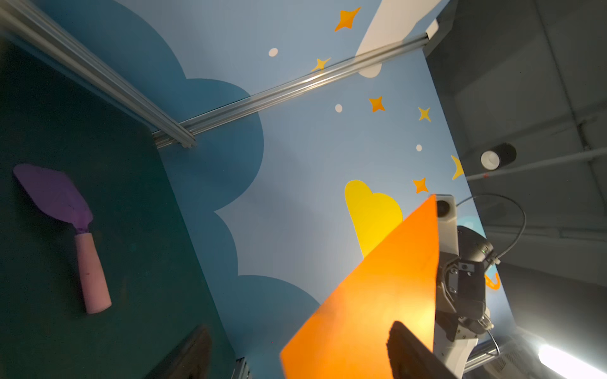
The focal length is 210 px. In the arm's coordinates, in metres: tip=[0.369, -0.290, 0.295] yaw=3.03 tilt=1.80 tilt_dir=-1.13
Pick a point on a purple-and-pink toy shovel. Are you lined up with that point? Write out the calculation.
Purple-and-pink toy shovel: pixel (65, 213)
Spot straight below the gripper: below the image
Offset right in the image ~ -0.176 m
Offset up in the image ~ 0.173 m
Image right, in the arm's axes = (cos(yaw), sin(yaw)) = (cos(3.03), sin(3.03)) = (-0.994, 0.111)
Image up, in the arm's axes = (-sin(yaw), cos(yaw)) = (-0.111, -0.994)
Move = offset right * image right + offset up * image up = -0.176 * (-0.994, 0.111) + 0.173 * (-0.111, -0.994) = (0.156, -0.191) m
Target = tip + move = (0.369, -0.290) + (0.156, -0.191) = (0.525, -0.481) m
Length of the move = sqrt(0.156**2 + (-0.191)**2) = 0.247 m
Lined up (within 0.02 m)? 0.247 >= 0.02, so no
